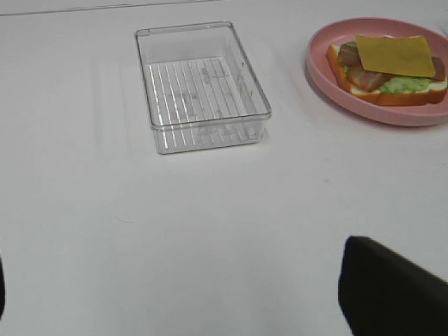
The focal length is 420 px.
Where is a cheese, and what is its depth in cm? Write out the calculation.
Pixel: (405, 56)
Edges: (359, 56), (431, 56)
Span in the image = 431 − 359 = 72 px
Real span ≈ 9.2 cm
Distance = focal length × real span / span in the image = 420 × 9.2 / 72 = 53.7 cm
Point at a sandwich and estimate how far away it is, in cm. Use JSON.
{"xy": [383, 70], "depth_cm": 52.1}
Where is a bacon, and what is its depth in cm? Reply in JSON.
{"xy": [366, 81], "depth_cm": 51.7}
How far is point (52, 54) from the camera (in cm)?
60.7
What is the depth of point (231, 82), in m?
0.566
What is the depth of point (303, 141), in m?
0.494
